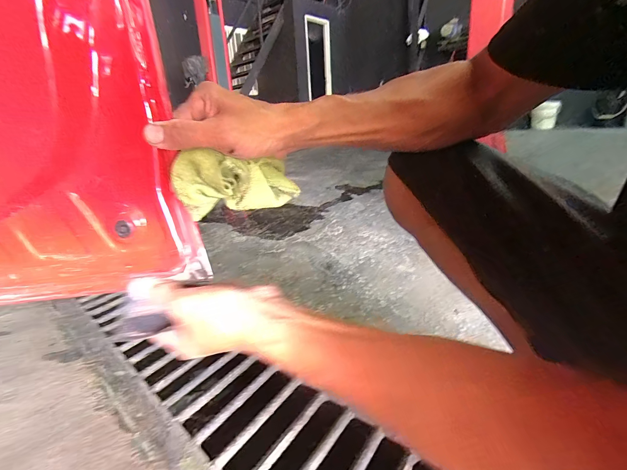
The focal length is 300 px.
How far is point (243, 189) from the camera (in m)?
0.27
